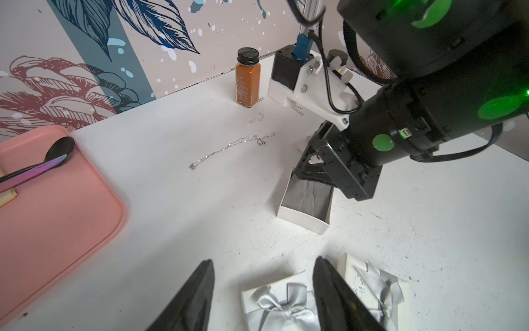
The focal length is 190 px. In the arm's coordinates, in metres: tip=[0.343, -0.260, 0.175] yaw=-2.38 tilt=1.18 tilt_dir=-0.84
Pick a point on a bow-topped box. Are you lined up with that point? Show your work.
Bow-topped box: pixel (279, 303)
Going straight down, the gripper lands at: (253, 299)
Offset right in the picture ~ 0.026 m
Offset up in the picture ~ -0.003 m
Picture right, in the arm's axes = (cos(yaw), sin(yaw)) = (cos(-2.38), sin(-2.38)) = (-0.724, -0.690)
Picture up, in the arm's axes = (-sin(yaw), cos(yaw)) = (0.690, -0.724)
Move = offset right * picture right + offset up * picture up = 0.026 * (-0.724, -0.690) + (-0.003) * (0.690, -0.724) = (-0.021, -0.016) m
Goal = tip + move = (0.343, -0.260) + (-0.021, -0.016) = (0.322, -0.276) m
Length of the move = sqrt((-0.021)**2 + (-0.016)**2) = 0.026 m
Lined up (within 0.02 m)? 0.026 >= 0.02, so no
